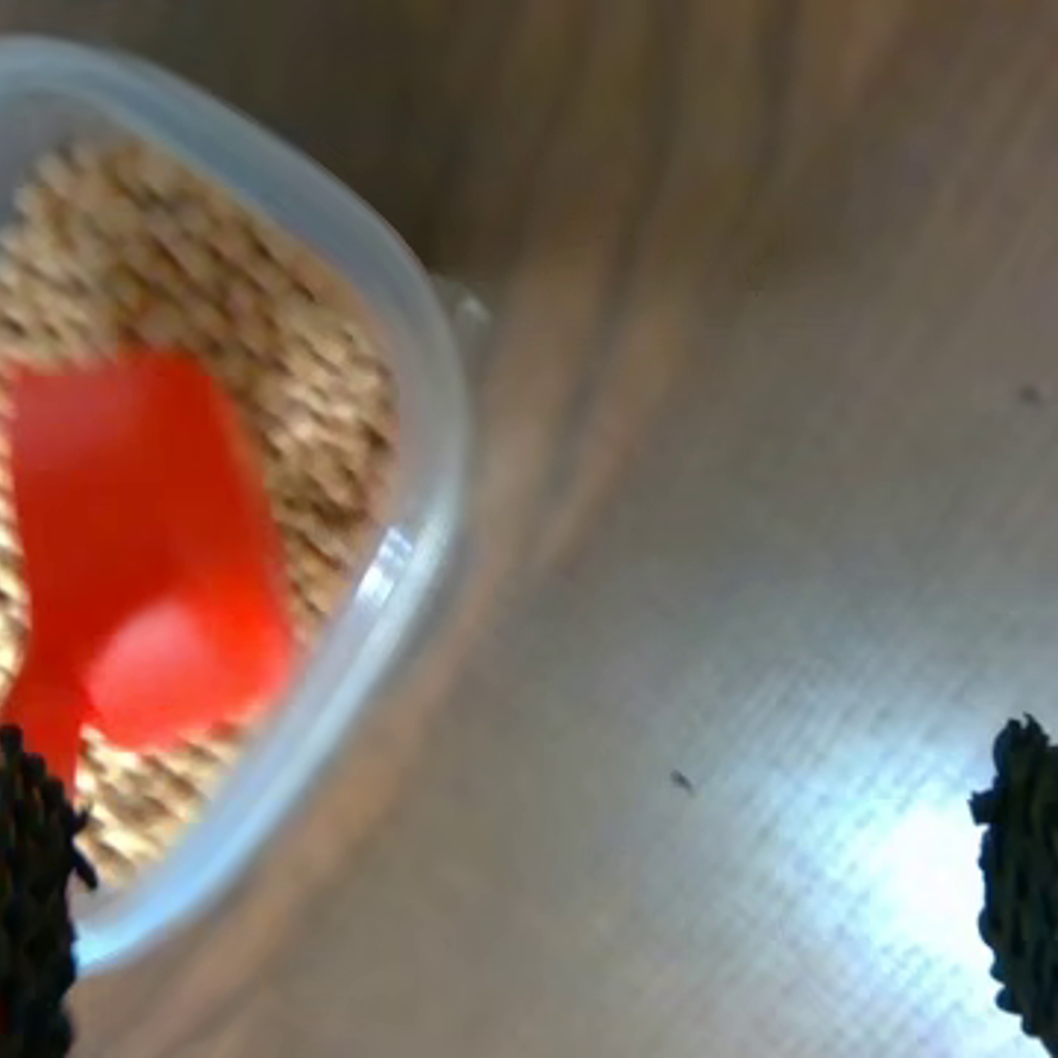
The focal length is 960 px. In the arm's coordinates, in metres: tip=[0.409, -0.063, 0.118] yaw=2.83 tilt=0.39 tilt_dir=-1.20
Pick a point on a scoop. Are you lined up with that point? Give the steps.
Scoop: pixel (157, 656)
Going straight down, the gripper lands at: (628, 609)
Offset right in the image ≈ -0.067 m
Offset up in the image ≈ 0.006 m, ignoring height (the point only appears below the landing spot because of the viewpoint)
Image right, in the arm's axes = (cos(yaw), sin(yaw)) = (cos(2.83), sin(2.83)) = (-0.952, 0.307)
Image up, in the arm's axes = (-sin(yaw), cos(yaw)) = (-0.307, -0.952)
Move = offset right × image right + offset up × image up = -0.067 × (-0.952, 0.307) + 0.006 × (-0.307, -0.952) = (0.062, -0.026) m
Goal = tip + move = (0.409, -0.063) + (0.062, -0.026) = (0.471, -0.089) m
Distance to move = √(0.062² + (-0.026)²) = 0.067 m
Lined up (within 0.02 m)? 0.067 ≥ 0.02, so no
